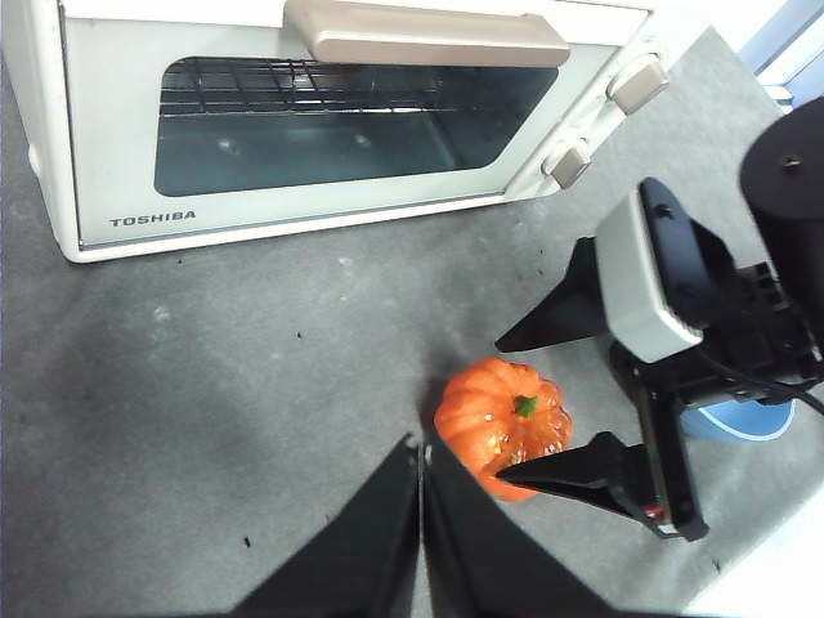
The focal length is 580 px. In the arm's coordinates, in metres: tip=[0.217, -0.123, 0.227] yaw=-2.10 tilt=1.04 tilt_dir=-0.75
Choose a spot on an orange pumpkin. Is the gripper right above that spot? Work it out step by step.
Orange pumpkin: pixel (502, 417)
Spot straight below the gripper: (271, 601)
Offset right in the image ≈ 0.107 m
Offset up in the image ≈ 0.092 m
Image right, in the arm's axes = (cos(yaw), sin(yaw)) = (cos(-2.10), sin(-2.10)) = (-0.505, -0.863)
Image up, in the arm's axes = (-sin(yaw), cos(yaw)) = (0.863, -0.505)
Move = offset right · image right + offset up · image up = 0.107 · (-0.505, -0.863) + 0.092 · (0.863, -0.505) = (0.025, -0.139) m
New position = tip + move = (0.217, -0.123) + (0.025, -0.139) = (0.242, -0.262) m
Distance to move = √(0.025² + (-0.139)²) = 0.141 m
Lined up (within 0.02 m)? 0.141 ≥ 0.02, so no
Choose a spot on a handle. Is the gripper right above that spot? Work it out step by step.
Handle: pixel (353, 32)
Spot straight below the gripper: (271, 601)
Offset right in the image ≈ -0.027 m, ignoring height (the point only appears right of the landing spot because of the viewpoint)
Offset up in the image ≈ 0.158 m
Image right, in the arm's axes = (cos(yaw), sin(yaw)) = (cos(-2.10), sin(-2.10)) = (-0.505, -0.863)
Image up, in the arm's axes = (-sin(yaw), cos(yaw)) = (0.863, -0.505)
Move = offset right · image right + offset up · image up = -0.027 · (-0.505, -0.863) + 0.158 · (0.863, -0.505) = (0.150, -0.056) m
New position = tip + move = (0.217, -0.123) + (0.150, -0.056) = (0.367, -0.179) m
Distance to move = √(0.150² + (-0.056)²) = 0.160 m
Lined up (within 0.02 m)? 0.160 ≥ 0.02, so no
